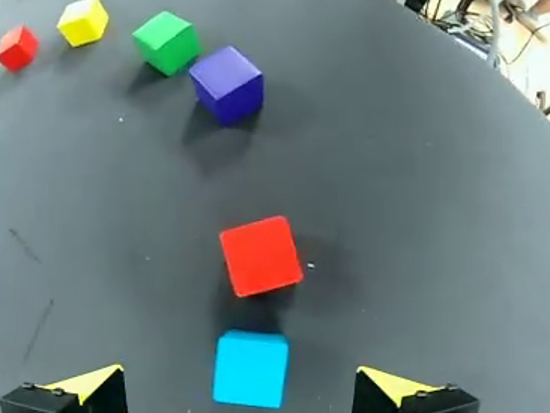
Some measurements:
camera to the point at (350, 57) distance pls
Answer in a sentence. As far as I can tell, the point at (350, 57) is 20.0 centimeters from the camera.
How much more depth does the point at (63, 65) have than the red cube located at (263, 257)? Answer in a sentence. The additional distance from the camera to the point at (63, 65), beyond the red cube located at (263, 257), is 7.4 centimeters.
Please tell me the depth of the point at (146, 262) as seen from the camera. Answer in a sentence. The estimated depth of the point at (146, 262) from the camera is 16.3 centimeters.
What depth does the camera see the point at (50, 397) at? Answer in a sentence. The camera is separated from the point at (50, 397) by 5.4 centimeters.
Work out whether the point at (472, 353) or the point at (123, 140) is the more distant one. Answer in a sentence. Between the point at (472, 353) and the point at (123, 140), the greater distance from the camera belongs to the point at (123, 140).
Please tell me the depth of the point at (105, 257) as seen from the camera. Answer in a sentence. The camera depth at the point at (105, 257) is 16.4 centimeters.
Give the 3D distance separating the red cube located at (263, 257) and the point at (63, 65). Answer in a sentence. The actual distance between the red cube located at (263, 257) and the point at (63, 65) is close to 23.8 centimeters.
